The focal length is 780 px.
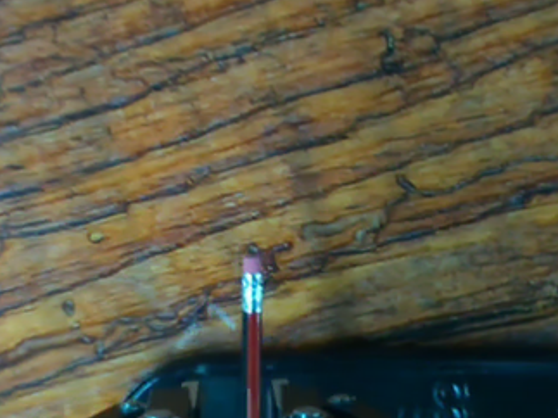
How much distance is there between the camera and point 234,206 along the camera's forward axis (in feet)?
1.109

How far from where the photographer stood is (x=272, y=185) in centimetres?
33.9

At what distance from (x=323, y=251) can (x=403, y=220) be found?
0.037 meters

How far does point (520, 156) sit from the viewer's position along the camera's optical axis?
1.132 feet

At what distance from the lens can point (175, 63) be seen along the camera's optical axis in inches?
13.03

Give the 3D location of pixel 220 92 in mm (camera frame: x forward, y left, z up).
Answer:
(333, 25, 50)

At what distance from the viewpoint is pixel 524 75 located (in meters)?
0.342

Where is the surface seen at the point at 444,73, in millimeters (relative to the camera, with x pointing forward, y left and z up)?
(340, -72, 59)

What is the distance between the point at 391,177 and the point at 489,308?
7.3cm

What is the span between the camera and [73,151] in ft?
1.086

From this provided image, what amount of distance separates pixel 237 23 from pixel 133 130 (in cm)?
6.4

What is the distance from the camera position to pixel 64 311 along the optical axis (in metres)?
0.337

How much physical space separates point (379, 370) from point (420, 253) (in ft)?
0.177

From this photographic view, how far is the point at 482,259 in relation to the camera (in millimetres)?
348

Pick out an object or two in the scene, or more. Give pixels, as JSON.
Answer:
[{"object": "pencil", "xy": [253, 344]}]
